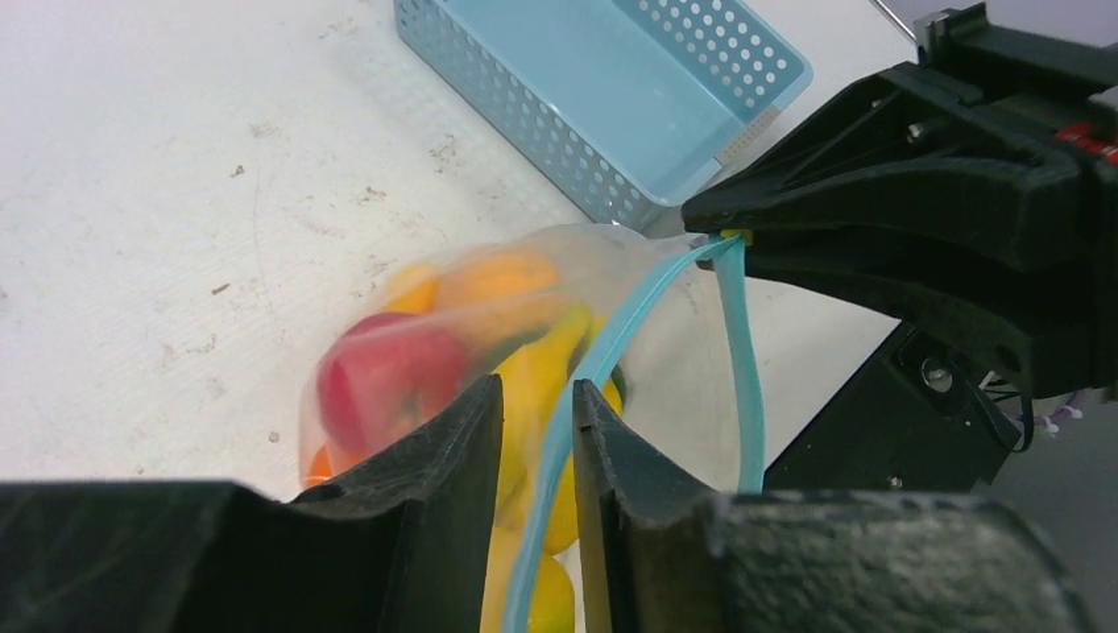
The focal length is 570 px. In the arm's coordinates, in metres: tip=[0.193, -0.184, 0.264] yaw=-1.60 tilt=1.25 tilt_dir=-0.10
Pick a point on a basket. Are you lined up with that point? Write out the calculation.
Basket: at (630, 89)
Where the gripper would land if lowered vertically: (464, 476)
Offset right in the image ~ 0.125 m
Offset up in the image ~ 0.343 m
Image right, in the arm's axes = (cos(yaw), sin(yaw)) = (cos(-1.60), sin(-1.60)) = (-0.029, -1.000)
Image up, in the arm's axes = (-sin(yaw), cos(yaw)) = (1.000, -0.029)
Move = offset right * image right + offset up * image up = 0.125 * (-0.029, -1.000) + 0.343 * (1.000, -0.029) = (0.339, -0.135) m
New position = tip + move = (0.193, -0.184) + (0.339, -0.135) = (0.532, -0.319) m
Distance to move = sqrt(0.339**2 + (-0.135)**2) = 0.365 m
Lined up (within 0.02 m)? 0.365 >= 0.02, so no
